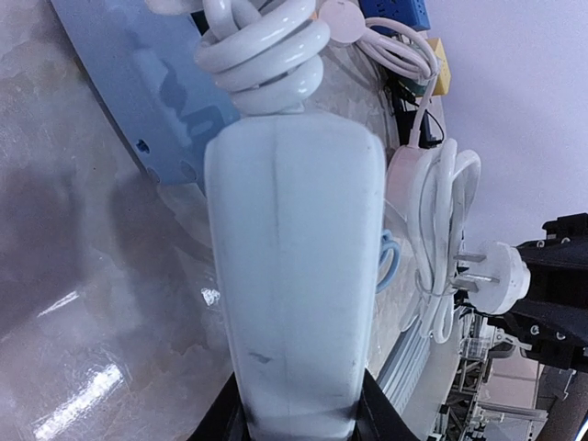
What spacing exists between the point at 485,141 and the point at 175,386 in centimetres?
70.6

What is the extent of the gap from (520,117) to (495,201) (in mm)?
208

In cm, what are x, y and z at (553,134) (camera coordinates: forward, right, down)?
(50.6, 53.6, -17.9)

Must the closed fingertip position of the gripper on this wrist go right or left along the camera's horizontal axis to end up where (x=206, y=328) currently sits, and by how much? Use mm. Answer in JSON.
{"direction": "left", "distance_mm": 48}

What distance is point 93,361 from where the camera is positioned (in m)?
0.113

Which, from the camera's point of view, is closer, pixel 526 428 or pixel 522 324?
pixel 522 324

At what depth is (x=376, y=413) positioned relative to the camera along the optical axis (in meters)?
0.066

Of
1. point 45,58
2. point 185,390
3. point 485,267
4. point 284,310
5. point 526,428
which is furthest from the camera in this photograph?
point 526,428

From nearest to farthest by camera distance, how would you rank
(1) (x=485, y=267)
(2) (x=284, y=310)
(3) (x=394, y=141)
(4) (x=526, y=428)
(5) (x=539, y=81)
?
1. (2) (x=284, y=310)
2. (1) (x=485, y=267)
3. (3) (x=394, y=141)
4. (5) (x=539, y=81)
5. (4) (x=526, y=428)

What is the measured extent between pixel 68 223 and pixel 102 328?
47 millimetres

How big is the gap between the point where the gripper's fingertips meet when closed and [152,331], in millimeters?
81

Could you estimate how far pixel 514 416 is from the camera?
108.96 inches

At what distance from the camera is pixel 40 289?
97 millimetres

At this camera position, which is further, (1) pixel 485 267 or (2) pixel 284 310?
(1) pixel 485 267

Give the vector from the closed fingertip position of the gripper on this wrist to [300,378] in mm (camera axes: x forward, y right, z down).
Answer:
(-28, 0, -16)

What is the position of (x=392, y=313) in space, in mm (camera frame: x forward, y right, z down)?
(378, 121, 114)

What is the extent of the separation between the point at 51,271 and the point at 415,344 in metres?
0.504

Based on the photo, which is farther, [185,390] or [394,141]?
[394,141]

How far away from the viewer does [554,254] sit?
0.134 meters

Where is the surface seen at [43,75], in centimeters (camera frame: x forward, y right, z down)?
(9.2, -9.9, -5.7)

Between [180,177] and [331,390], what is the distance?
9.4 centimetres

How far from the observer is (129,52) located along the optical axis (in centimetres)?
8.7

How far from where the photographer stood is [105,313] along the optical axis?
11.9 centimetres

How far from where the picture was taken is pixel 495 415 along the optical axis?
2.618 meters

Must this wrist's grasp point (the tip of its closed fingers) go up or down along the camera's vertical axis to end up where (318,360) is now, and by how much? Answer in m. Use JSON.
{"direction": "up", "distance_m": 0.021}

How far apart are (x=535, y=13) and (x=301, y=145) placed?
0.710 m

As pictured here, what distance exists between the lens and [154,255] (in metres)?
0.139
